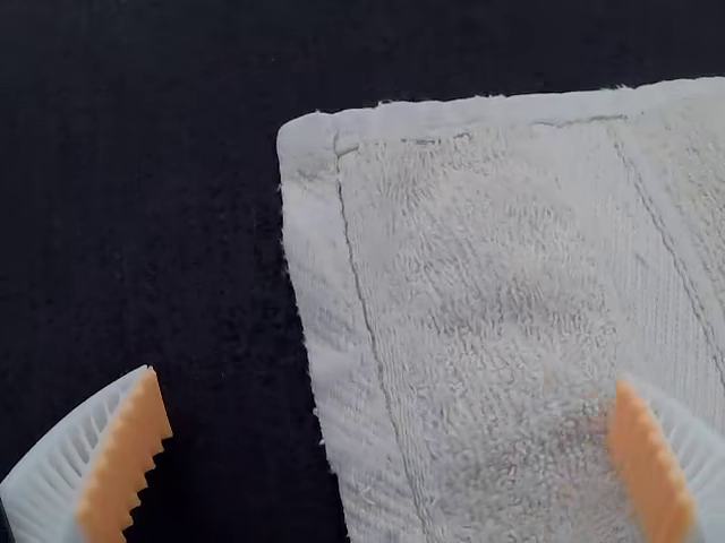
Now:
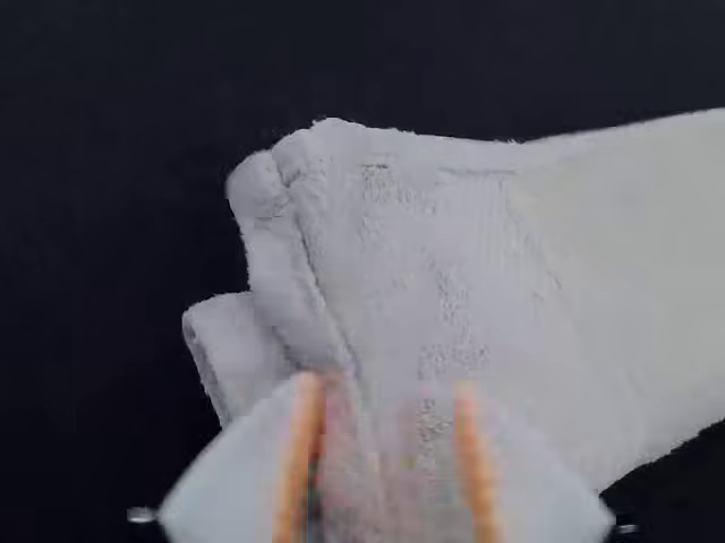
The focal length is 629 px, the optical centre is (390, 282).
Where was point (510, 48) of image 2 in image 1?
out of view
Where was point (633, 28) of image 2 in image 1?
out of view
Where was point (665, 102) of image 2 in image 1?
out of view
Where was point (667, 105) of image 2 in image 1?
out of view
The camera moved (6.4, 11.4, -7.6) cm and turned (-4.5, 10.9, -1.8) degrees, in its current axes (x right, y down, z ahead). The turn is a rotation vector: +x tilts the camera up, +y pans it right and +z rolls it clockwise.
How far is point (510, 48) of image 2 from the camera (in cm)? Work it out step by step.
Match in image 1: out of view, so can't triangulate
Depth by eye ≈ 21.8 cm
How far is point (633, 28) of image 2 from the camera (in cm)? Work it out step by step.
Match in image 1: out of view, so can't triangulate
Depth by eye ≈ 24.6 cm
